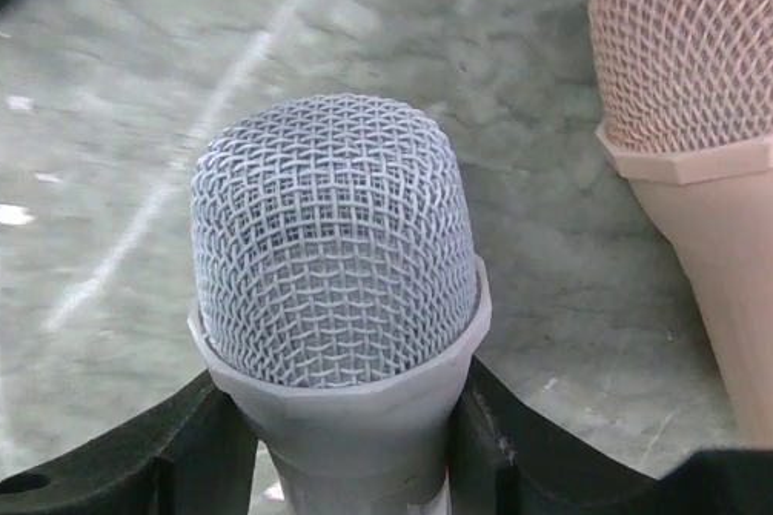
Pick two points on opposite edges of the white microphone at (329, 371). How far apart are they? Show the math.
Actual size ≈ 4.1 cm
Opposite edges: (209, 370), (465, 373)
Size in pixels = sqrt((465 - 209)^2 + (373 - 370)^2) = 256 px
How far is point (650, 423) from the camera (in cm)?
17.9
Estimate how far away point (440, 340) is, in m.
0.104
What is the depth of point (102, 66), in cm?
14.8
